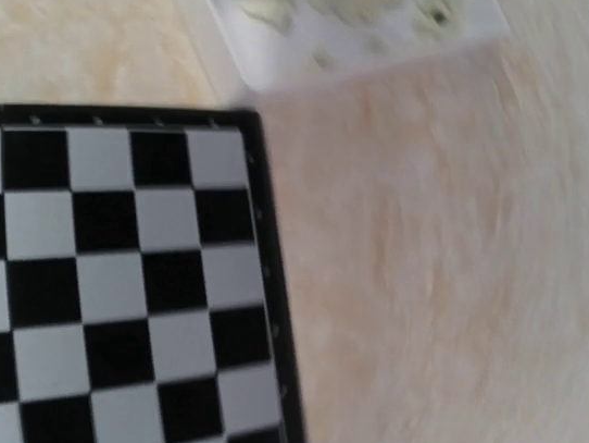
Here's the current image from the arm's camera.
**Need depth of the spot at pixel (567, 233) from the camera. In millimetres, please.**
469 millimetres

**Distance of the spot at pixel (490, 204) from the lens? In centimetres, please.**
42.4 centimetres

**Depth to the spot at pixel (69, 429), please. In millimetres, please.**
229 millimetres

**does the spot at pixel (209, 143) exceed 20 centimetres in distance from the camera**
Yep

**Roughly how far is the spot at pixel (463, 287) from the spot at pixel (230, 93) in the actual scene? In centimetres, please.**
21.4 centimetres

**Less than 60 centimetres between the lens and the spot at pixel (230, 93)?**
Yep

